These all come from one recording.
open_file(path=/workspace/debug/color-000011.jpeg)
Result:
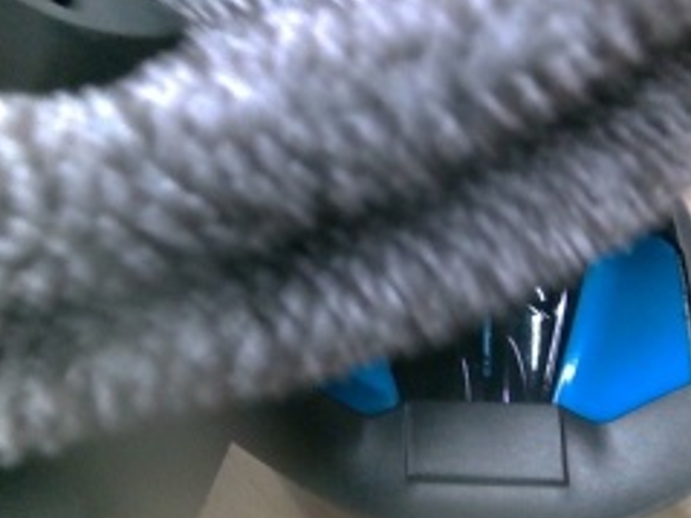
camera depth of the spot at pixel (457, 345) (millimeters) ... 68
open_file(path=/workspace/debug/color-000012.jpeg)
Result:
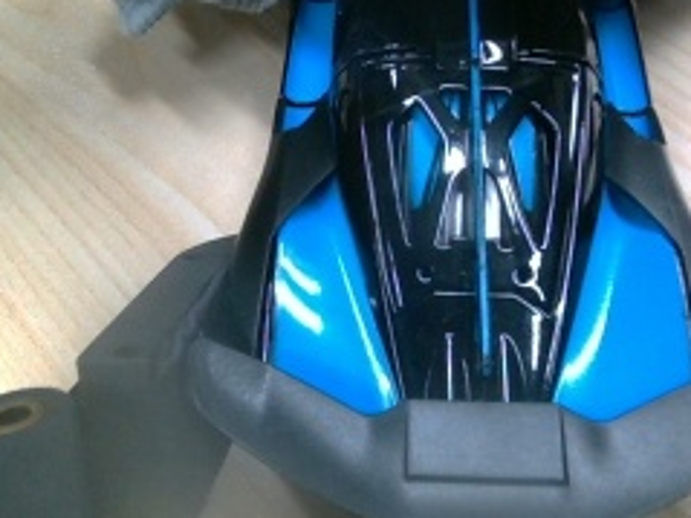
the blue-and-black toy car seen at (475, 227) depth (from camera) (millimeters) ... 72
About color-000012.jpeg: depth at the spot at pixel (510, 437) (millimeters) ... 59
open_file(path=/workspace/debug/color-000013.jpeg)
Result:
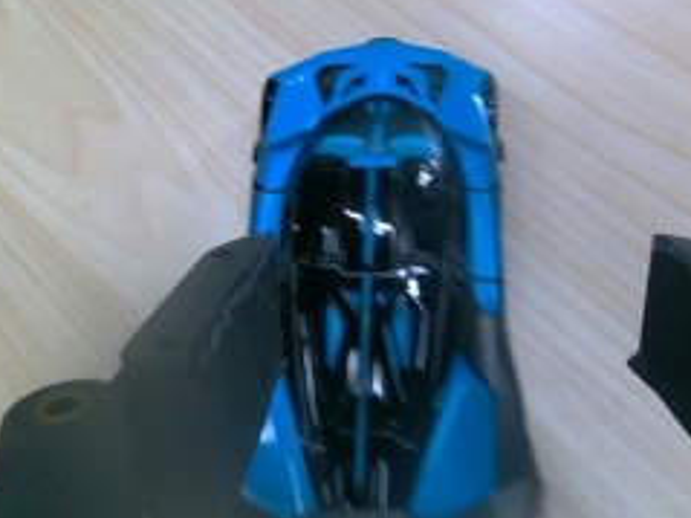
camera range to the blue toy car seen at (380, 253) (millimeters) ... 137
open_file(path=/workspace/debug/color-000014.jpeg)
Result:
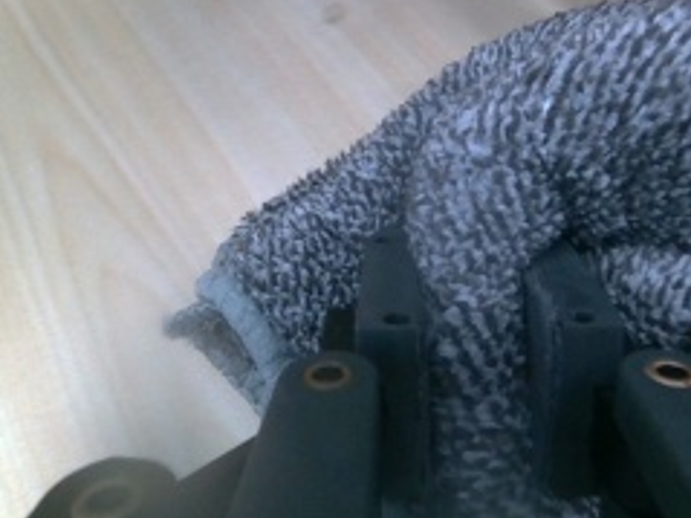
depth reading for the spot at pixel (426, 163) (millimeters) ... 94
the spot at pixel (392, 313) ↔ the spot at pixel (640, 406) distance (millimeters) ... 30
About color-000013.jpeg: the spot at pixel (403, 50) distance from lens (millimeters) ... 186
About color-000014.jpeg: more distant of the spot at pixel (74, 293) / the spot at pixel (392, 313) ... spot at pixel (74, 293)
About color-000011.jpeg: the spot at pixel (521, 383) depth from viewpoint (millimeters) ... 65
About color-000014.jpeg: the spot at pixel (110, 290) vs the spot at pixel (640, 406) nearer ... spot at pixel (640, 406)
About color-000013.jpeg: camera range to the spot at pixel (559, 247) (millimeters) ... 171
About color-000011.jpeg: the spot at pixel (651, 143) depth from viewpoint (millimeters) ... 55
